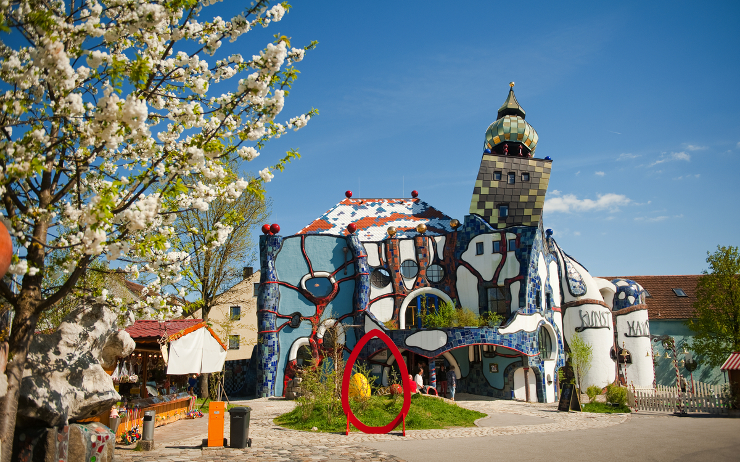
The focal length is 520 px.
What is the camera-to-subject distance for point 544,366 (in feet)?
68.9

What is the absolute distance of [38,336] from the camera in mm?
6793

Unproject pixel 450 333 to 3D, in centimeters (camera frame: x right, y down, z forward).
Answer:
(315, 401, 2036)

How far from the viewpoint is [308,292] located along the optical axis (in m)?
23.8

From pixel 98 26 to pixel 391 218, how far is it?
22200 millimetres

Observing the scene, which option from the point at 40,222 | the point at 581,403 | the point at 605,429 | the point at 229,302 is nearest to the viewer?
the point at 40,222

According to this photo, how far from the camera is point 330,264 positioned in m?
24.2

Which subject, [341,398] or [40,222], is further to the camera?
[341,398]

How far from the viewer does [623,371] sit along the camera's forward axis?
2522 cm

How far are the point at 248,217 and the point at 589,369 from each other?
16.7 metres

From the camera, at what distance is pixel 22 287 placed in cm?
574

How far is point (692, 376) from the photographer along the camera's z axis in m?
28.5

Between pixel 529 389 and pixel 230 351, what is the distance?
19340 millimetres

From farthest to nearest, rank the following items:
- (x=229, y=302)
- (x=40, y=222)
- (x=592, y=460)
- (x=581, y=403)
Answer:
(x=229, y=302) > (x=581, y=403) > (x=592, y=460) > (x=40, y=222)

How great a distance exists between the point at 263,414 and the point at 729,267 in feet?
71.5

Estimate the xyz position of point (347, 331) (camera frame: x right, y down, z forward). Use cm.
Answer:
(-102, 453, 2353)

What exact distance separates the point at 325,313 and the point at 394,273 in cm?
366

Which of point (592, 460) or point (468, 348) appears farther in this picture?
point (468, 348)

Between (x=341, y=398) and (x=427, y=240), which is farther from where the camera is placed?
(x=427, y=240)

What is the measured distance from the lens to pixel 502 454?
8.87m

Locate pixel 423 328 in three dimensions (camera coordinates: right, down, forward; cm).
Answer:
(216, 389, 2088)

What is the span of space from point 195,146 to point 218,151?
0.25 meters

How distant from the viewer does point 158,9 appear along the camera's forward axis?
17.4ft
